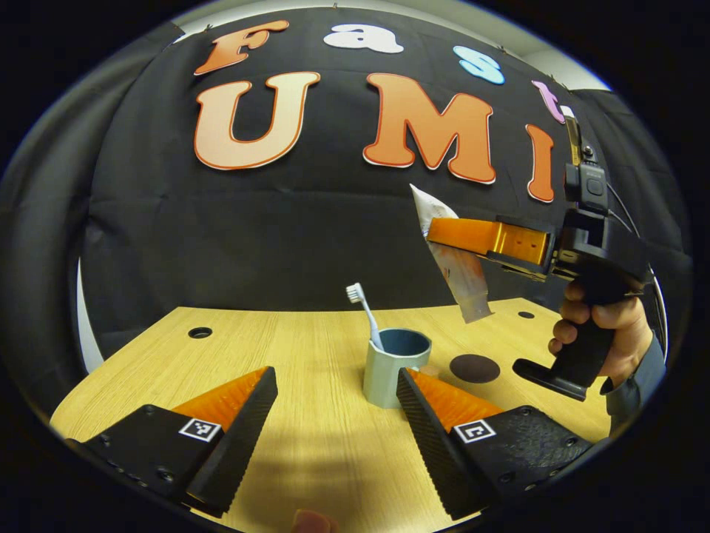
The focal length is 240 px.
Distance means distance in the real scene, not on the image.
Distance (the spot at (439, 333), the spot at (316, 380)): 0.313 meters.
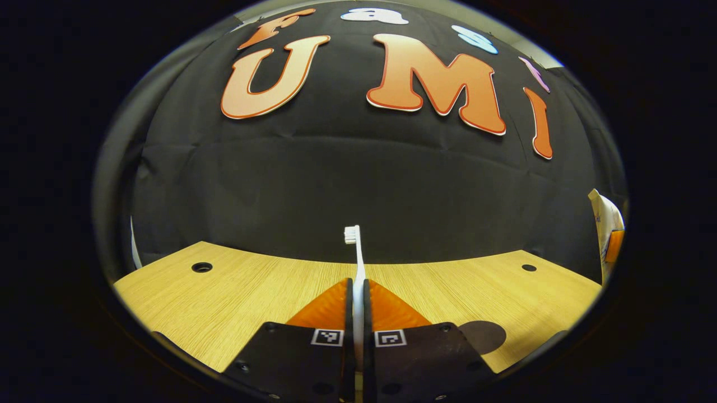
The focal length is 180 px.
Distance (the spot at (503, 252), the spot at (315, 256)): 0.617 meters.
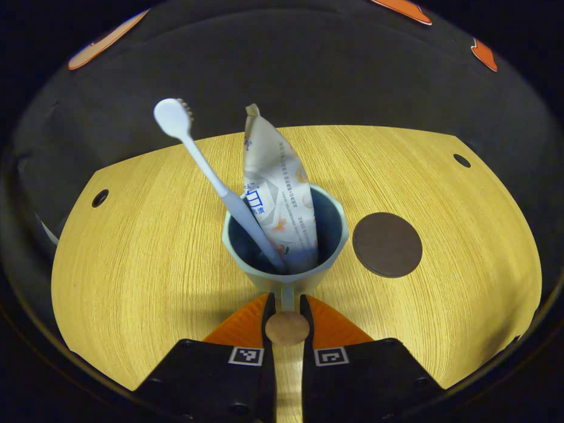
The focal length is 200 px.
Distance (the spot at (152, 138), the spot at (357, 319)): 0.538 meters.
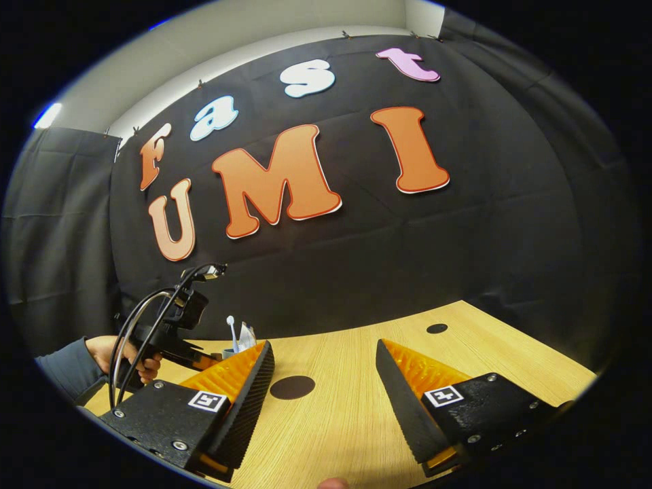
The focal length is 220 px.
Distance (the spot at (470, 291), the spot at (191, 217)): 0.916 meters.
